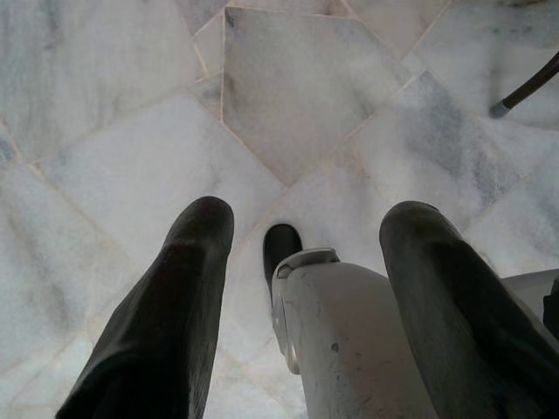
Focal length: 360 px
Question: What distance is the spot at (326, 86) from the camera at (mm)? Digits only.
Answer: 651

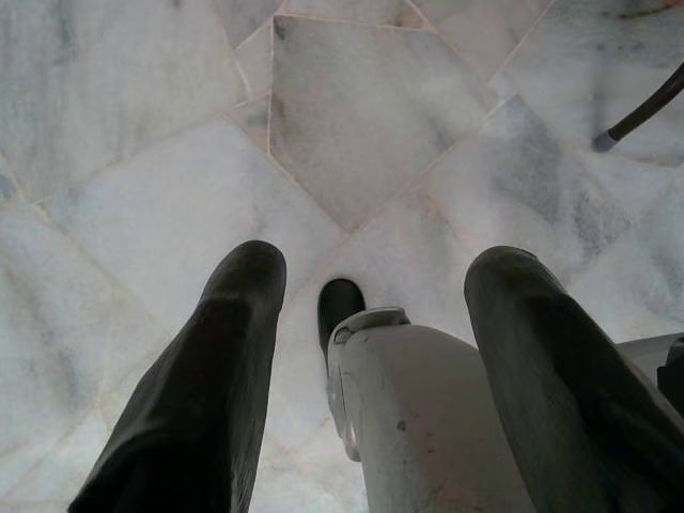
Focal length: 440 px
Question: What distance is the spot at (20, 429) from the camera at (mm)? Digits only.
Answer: 635

